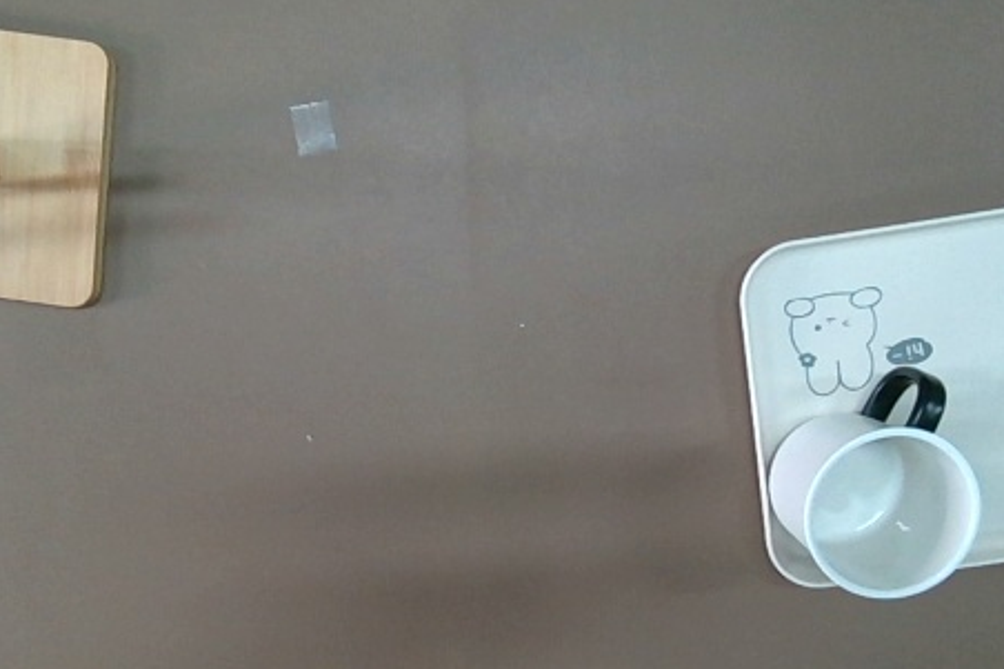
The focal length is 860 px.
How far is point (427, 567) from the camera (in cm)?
56.2
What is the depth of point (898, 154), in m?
0.514
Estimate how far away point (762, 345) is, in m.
0.531
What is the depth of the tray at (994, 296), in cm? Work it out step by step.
True size: about 21.9 cm
Edge pixels: (947, 219), (993, 561)
Size in pixels = sqrt((993 - 947)^2 + (561 - 219)^2) = 345 px
Distance = focal length * true size / size in pixels = 860 * 21.9 / 345 = 54.6 cm
